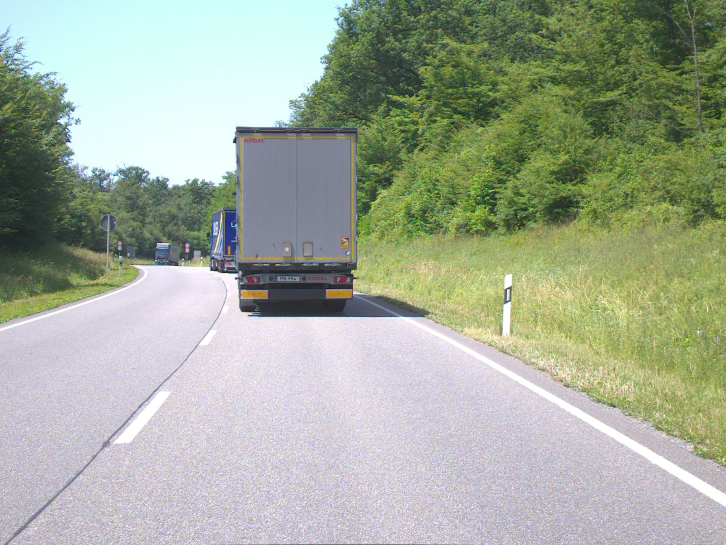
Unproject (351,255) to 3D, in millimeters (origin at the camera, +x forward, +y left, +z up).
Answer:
(32023, 226, 344)

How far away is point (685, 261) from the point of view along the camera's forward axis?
3452 cm

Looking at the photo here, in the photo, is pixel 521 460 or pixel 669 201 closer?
pixel 521 460

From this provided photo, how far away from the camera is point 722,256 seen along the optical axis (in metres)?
32.4

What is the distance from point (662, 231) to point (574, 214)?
1829cm

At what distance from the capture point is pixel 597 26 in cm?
7728

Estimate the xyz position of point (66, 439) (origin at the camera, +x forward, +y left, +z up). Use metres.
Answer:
(11.95, 2.28, -1.28)

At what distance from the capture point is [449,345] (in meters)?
23.8

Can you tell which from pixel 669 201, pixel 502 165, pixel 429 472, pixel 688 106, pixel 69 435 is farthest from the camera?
pixel 502 165

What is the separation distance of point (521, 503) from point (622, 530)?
40.0 inches

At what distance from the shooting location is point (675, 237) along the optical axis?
4256 cm

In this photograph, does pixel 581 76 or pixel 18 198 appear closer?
pixel 18 198

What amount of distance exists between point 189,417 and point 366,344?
1020cm

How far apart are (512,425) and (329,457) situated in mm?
2554

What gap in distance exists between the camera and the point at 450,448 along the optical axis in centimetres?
1165

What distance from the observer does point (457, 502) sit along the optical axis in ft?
30.6

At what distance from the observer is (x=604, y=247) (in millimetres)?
46654

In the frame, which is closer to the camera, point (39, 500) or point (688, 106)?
point (39, 500)

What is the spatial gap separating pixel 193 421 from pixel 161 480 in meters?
3.27

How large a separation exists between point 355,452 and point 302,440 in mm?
824

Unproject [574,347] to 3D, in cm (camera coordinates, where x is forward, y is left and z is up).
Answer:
(2329, -316, -111)

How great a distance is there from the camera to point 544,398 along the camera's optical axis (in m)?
15.5

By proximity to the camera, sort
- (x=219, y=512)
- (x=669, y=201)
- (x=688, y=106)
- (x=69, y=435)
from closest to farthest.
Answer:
(x=219, y=512)
(x=69, y=435)
(x=669, y=201)
(x=688, y=106)
